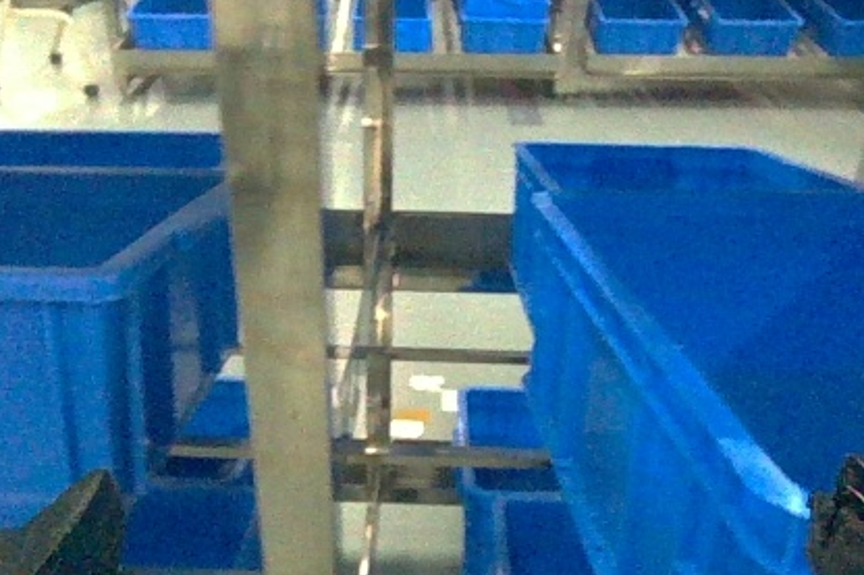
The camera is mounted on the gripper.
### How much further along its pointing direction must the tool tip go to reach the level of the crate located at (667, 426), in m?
0.213 meters in the pointing direction.

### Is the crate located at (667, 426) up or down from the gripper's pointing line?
It's down.

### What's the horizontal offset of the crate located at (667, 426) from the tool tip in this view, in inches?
Probably 4.2 inches right.

